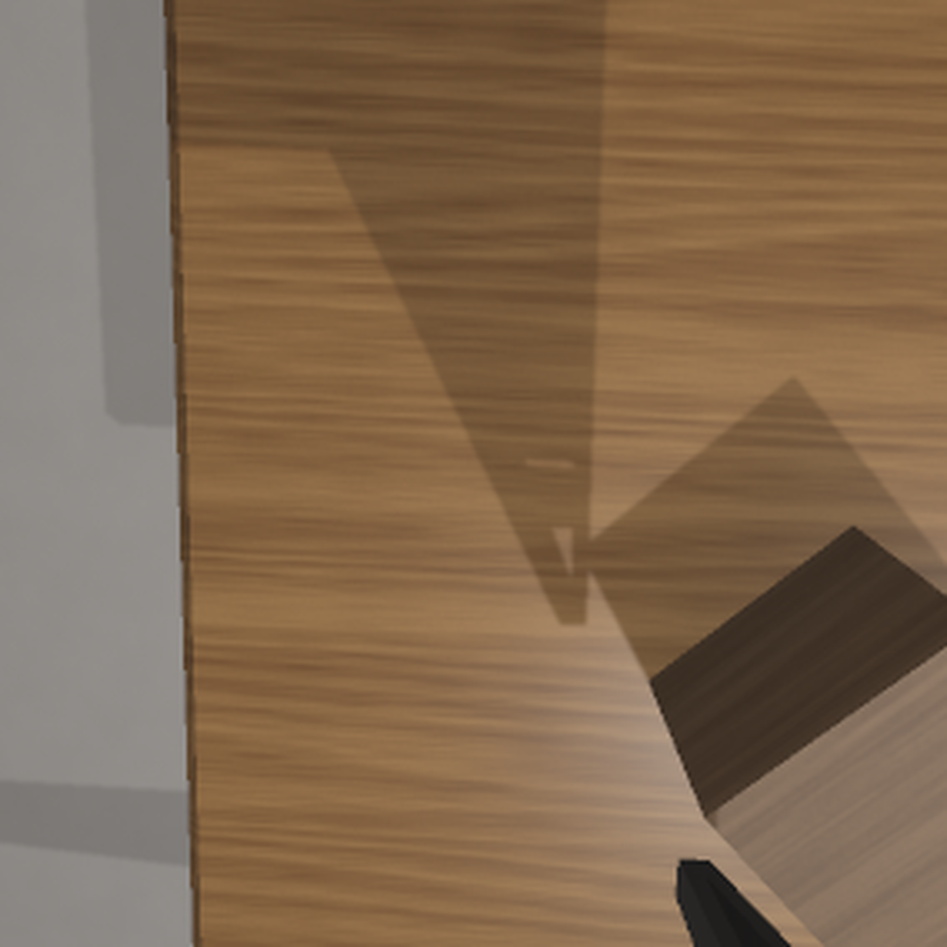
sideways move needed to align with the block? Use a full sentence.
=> To be in line with the block, the fingertips should slide 6.3 cm right.
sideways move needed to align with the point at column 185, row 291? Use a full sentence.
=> To be in line with the point at column 185, row 291, the fingertips should slide 1.9 cm left.
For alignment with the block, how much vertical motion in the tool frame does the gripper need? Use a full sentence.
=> From the hand camera's perspective, the block is offset from the gripper centerline by 1.4 cm up.
